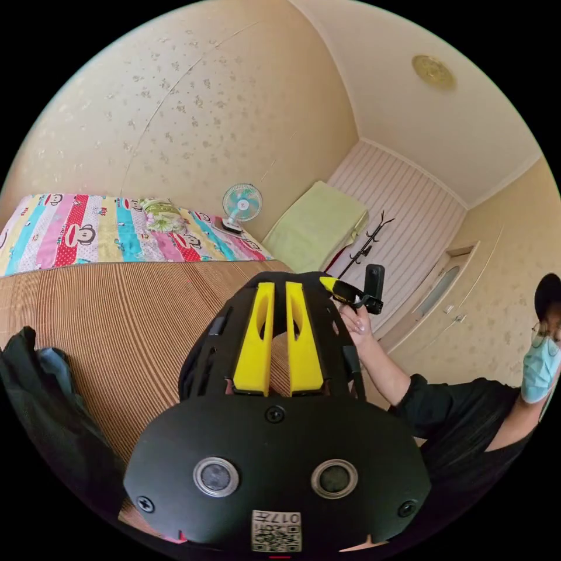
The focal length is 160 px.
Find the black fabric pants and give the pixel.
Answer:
(49, 415)

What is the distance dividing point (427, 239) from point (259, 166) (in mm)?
2442

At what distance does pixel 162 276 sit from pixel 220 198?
3.571 ft

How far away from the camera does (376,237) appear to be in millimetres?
2102

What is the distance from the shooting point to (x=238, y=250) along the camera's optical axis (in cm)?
115.6

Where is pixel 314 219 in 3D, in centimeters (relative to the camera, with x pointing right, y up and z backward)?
(40.7, 87.8, -203.7)

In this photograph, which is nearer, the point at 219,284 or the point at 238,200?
the point at 219,284

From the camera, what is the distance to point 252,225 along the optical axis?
6.192 feet

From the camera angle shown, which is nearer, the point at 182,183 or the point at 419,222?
the point at 182,183

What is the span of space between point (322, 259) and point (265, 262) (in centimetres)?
102.2

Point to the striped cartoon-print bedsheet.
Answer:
[87,231]

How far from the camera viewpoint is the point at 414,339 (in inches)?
47.09

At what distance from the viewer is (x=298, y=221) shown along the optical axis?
2.090 meters

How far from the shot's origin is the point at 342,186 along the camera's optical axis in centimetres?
219.9

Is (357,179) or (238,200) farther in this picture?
(357,179)

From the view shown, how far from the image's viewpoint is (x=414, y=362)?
96.4 cm

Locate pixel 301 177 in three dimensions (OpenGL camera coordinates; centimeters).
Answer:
(23.2, 138.4, -183.2)

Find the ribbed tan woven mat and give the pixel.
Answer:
(117, 315)

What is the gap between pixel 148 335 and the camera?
0.366 meters

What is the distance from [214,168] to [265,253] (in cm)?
86.0
